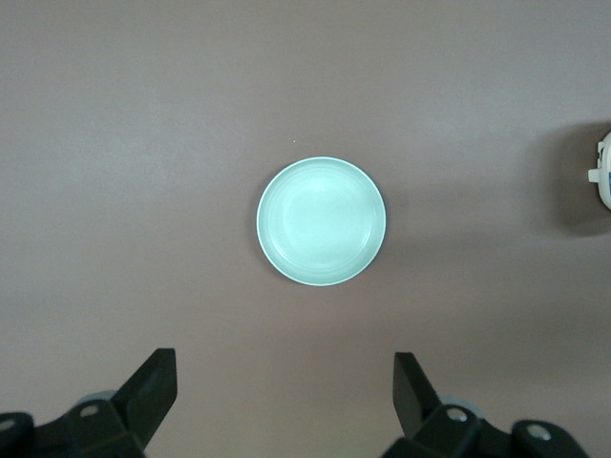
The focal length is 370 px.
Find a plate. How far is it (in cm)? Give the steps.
Location: (321, 214)
Edges: (275, 266), (366, 175)
Span in the image = √((366 - 275)² + (266 - 175)²) = 129 px
Physical span ≈ 18.5 cm
Distance = focal length · physical span / span in the image = 370 · 18.5 / 129 = 53.1 cm
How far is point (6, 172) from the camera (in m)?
0.527
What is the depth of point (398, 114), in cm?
52.2
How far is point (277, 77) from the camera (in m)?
0.516
